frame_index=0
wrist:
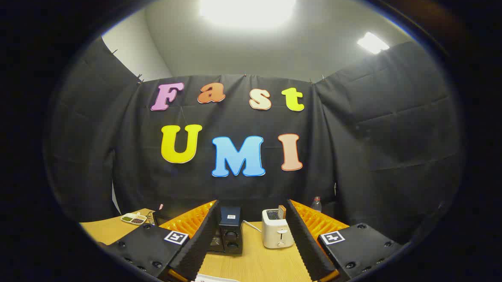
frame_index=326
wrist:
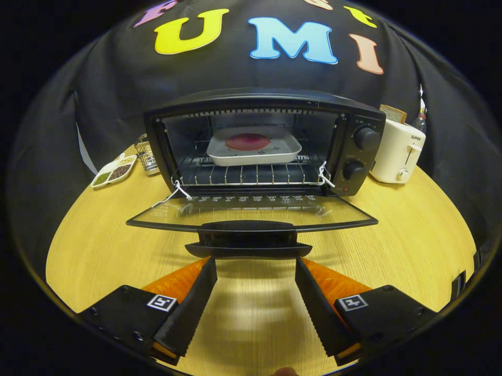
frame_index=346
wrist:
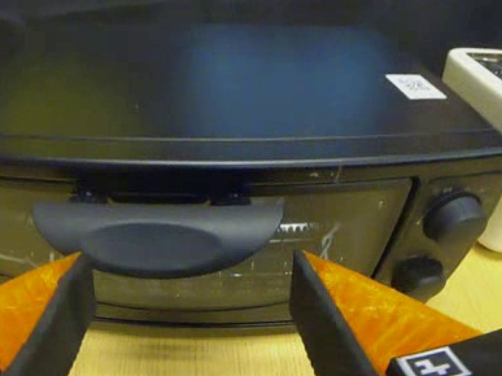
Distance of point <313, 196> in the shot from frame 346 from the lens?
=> 16.3cm
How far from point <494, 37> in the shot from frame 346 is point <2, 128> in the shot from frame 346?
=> 83.5cm
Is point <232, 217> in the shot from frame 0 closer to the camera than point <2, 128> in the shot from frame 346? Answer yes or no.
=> no
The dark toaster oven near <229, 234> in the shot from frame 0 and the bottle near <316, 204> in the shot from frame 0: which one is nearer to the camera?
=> the dark toaster oven
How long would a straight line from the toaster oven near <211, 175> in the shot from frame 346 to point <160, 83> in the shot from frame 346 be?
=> 8.1cm
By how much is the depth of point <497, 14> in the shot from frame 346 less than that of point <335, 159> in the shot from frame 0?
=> 12.5cm
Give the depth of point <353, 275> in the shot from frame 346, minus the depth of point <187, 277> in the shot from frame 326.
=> 3.8cm
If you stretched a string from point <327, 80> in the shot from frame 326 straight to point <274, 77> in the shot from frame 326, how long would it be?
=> 22.1cm
